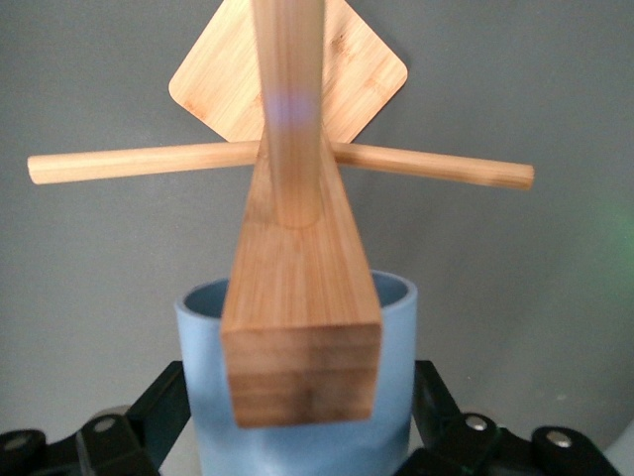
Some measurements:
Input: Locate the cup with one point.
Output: [202, 397]
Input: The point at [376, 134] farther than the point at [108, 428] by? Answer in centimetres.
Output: 28.4 cm.
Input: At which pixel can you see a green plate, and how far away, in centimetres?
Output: Not visible.
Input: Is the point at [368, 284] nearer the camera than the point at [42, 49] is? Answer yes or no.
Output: Yes.
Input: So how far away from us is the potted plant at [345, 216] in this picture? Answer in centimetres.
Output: No potted plant visible.
